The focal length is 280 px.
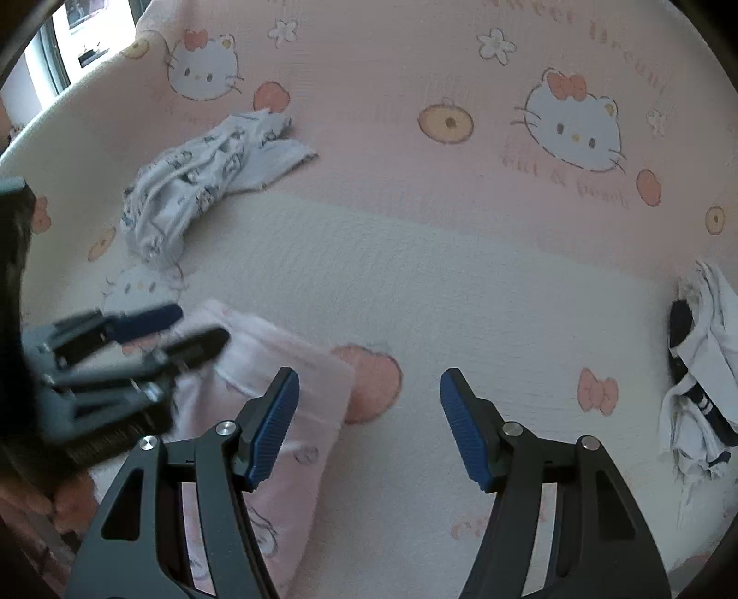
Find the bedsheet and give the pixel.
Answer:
(461, 258)

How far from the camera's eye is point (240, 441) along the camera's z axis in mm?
67

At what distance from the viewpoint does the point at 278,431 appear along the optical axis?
0.084 metres

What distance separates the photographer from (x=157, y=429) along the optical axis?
0.331 ft

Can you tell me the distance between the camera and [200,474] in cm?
5.2

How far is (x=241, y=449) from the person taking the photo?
0.212 feet

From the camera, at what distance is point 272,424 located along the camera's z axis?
79 millimetres

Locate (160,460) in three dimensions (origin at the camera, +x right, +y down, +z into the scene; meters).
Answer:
(-0.058, 0.043, 0.055)

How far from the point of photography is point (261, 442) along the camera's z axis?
0.069m

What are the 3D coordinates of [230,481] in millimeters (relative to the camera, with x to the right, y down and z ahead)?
(-33, 42, 53)

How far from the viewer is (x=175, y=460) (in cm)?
5.7
